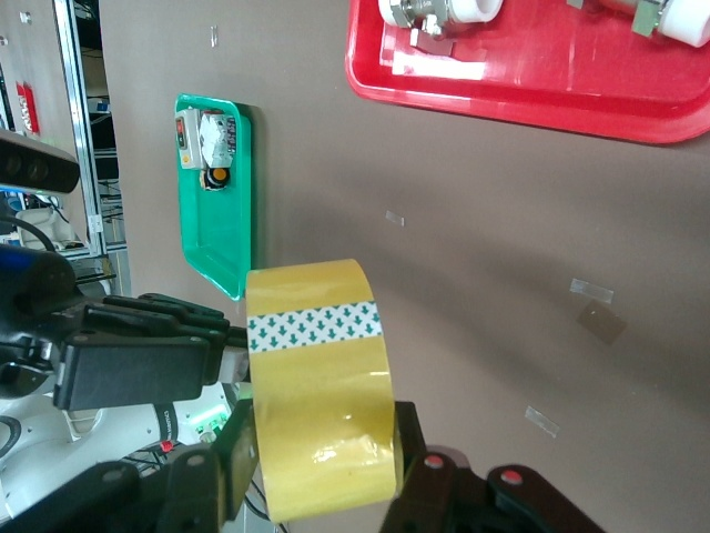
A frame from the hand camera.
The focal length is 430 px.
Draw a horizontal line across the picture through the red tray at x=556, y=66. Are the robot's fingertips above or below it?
Below

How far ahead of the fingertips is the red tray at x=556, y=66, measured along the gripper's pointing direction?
Approximately 6.7 in

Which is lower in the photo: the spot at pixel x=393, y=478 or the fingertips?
The spot at pixel x=393, y=478

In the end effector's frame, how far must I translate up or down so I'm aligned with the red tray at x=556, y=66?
Up by 7.5 in

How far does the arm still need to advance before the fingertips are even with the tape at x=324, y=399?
Approximately 0.3 in

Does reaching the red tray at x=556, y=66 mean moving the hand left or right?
Right

